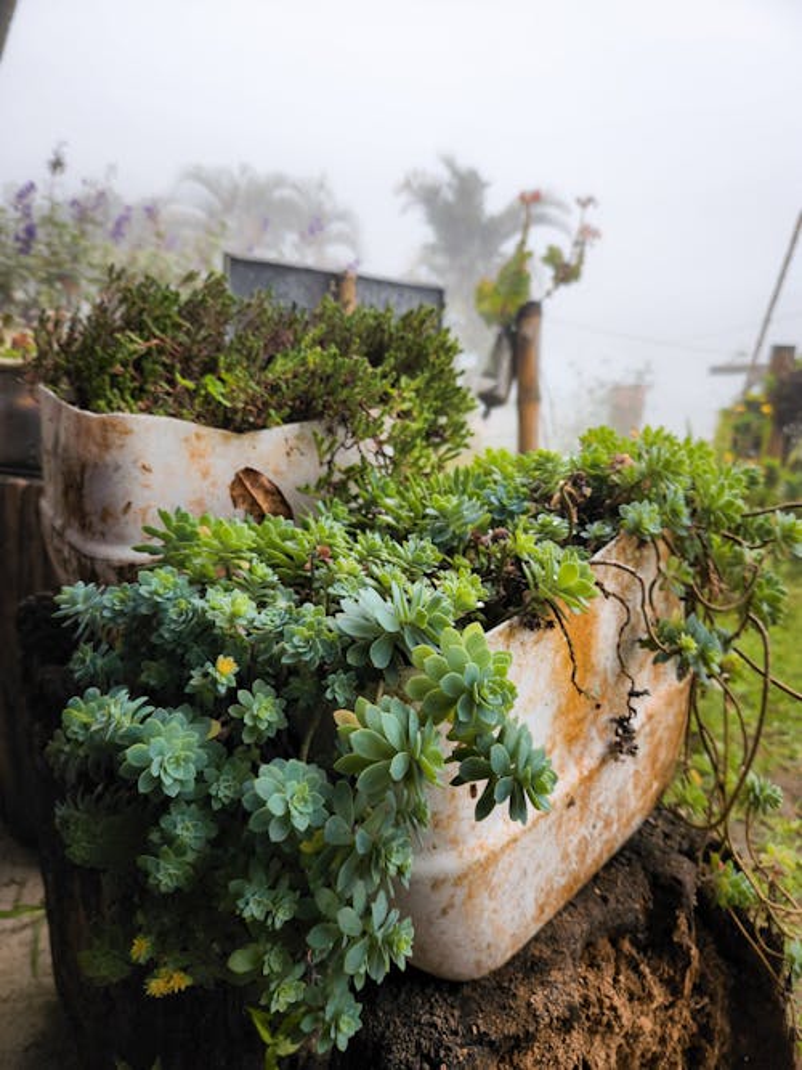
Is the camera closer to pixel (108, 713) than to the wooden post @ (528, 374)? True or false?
True
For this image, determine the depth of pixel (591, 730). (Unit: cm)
It's 65.0 cm away.
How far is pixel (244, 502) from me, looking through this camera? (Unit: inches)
Roughly 29.1 in from the viewpoint.
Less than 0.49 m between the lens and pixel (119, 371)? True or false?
False
